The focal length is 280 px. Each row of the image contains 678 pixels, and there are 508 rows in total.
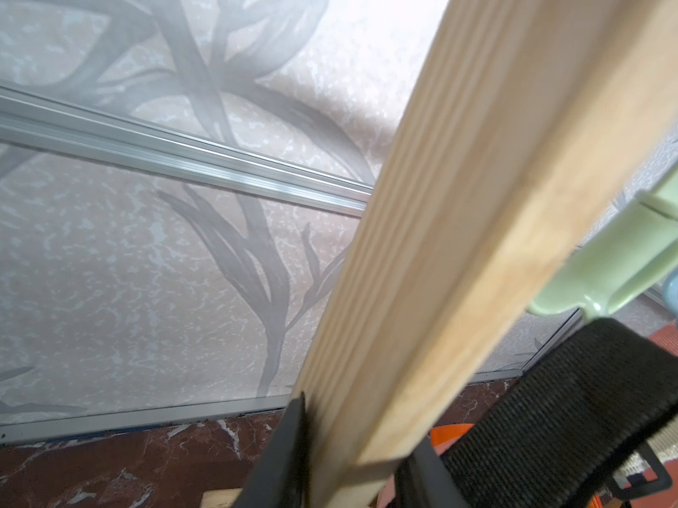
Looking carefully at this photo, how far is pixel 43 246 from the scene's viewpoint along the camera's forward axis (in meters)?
0.28

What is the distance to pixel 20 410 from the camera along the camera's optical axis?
38.2cm

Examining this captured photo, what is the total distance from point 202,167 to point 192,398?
14.89 inches

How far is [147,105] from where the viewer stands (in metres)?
0.25

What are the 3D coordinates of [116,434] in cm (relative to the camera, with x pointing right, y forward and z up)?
(-30.7, 40.8, -23.4)

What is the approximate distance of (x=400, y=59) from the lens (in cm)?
28.6

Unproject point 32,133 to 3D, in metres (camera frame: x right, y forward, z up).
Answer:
(-0.221, 0.215, 0.082)

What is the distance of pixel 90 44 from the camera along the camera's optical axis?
0.711 ft

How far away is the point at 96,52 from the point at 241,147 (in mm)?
116

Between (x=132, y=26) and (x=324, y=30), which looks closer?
(x=132, y=26)

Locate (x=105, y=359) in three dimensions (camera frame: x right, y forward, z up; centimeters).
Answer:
(-29.9, 38.0, -12.7)

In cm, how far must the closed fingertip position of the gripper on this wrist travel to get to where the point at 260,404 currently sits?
48.3

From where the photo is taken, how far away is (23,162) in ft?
0.80

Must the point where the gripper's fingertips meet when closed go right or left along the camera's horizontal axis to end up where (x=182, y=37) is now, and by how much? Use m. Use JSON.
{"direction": "left", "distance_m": 0.127}

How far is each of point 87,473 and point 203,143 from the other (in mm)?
405

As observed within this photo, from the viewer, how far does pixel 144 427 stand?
0.43 m

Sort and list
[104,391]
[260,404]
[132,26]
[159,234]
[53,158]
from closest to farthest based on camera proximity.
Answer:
[132,26], [53,158], [159,234], [104,391], [260,404]

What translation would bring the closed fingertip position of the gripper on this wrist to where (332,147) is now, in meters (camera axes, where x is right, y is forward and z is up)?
(-0.011, 0.221, 0.161)

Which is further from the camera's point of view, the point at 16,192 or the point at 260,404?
the point at 260,404

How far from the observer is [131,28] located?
0.717ft

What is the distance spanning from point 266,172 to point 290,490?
0.25 m

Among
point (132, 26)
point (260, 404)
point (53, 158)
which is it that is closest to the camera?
point (132, 26)

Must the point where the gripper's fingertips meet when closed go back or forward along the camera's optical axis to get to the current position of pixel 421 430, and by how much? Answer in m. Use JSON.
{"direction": "back", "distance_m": 0.035}

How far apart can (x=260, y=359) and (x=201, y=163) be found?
0.32 meters

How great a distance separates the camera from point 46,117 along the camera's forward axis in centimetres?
21.6

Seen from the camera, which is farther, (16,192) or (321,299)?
(321,299)

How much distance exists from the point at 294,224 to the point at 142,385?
1.046 feet
